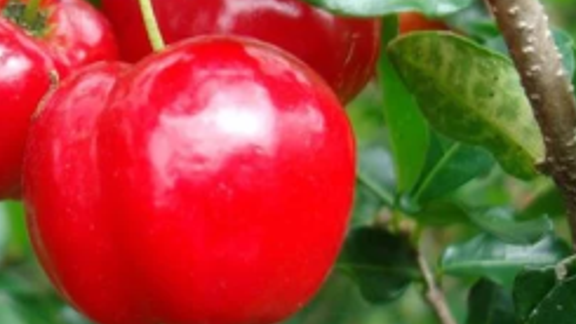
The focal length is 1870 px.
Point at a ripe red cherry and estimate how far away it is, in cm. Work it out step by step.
Position in the image: (191, 186)
Opposite edges: (29, 219), (353, 153)
Size in pixels = sqrt((353 - 29)**2 + (219 - 153)**2) = 331 px
True size ~ 2.2 cm
Distance from the camera = focal length * true size / size in pixels = 1870 * 2.2 / 331 = 12.4 cm
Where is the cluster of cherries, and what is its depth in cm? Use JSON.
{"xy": [130, 120], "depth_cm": 12.7}
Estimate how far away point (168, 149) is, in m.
0.125
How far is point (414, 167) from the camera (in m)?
0.159
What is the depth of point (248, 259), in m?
0.125
